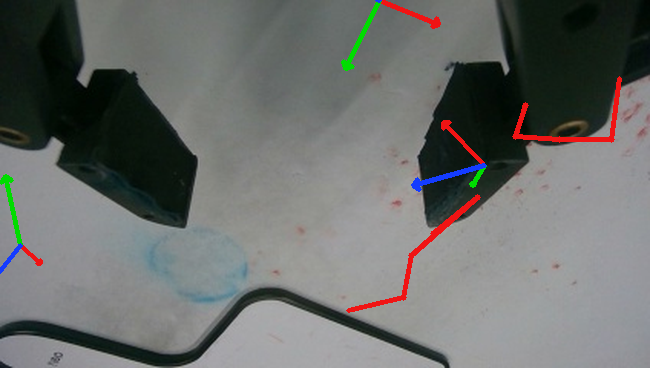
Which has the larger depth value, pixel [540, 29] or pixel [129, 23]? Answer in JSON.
{"estimate": "pixel [129, 23]"}
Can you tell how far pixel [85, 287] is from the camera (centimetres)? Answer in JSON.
{"estimate_cm": 16.0}
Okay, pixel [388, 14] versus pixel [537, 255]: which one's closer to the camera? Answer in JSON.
{"estimate": "pixel [388, 14]"}
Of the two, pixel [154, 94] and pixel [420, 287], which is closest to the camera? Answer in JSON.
{"estimate": "pixel [154, 94]"}
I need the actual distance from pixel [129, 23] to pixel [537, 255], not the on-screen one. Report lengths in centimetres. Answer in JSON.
{"estimate_cm": 21.4}
